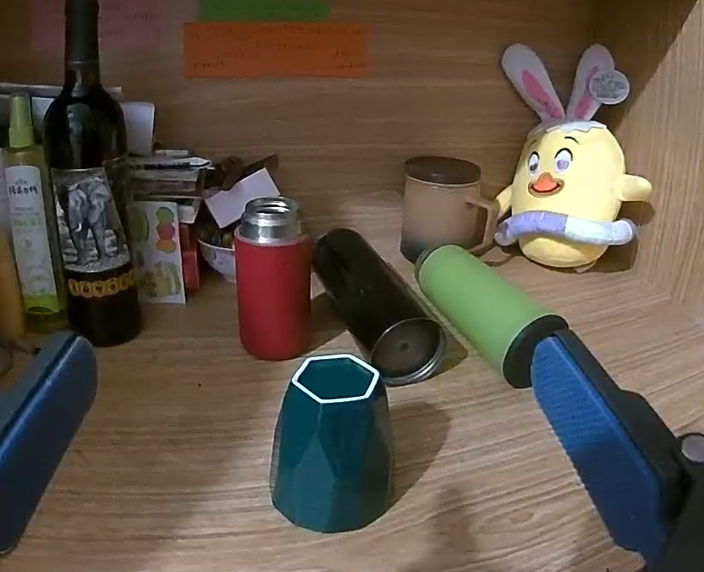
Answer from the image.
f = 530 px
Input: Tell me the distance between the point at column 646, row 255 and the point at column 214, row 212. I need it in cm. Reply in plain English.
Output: Going straight from the point at column 646, row 255 to the point at column 214, row 212 covers 51.6 centimetres.
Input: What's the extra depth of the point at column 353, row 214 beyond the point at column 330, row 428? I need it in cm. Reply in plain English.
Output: From the viewpoint, the point at column 353, row 214 is farther than the point at column 330, row 428 by approximately 39.1 centimetres.
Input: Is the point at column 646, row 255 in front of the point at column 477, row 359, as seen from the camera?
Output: No.
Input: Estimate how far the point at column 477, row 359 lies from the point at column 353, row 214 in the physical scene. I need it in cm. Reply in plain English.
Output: The real-world distance between the point at column 353, row 214 and the point at column 477, row 359 is approximately 27.3 centimetres.
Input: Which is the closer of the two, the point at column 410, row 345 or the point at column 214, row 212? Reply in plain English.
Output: Checking the point at column 410, row 345 against the point at column 214, row 212, the one with less depth is the point at column 410, row 345.
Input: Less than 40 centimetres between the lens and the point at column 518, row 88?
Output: No.
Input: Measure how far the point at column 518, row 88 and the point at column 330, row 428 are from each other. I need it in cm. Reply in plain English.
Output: The distance separating the point at column 518, row 88 and the point at column 330, row 428 is roughly 52.7 centimetres.
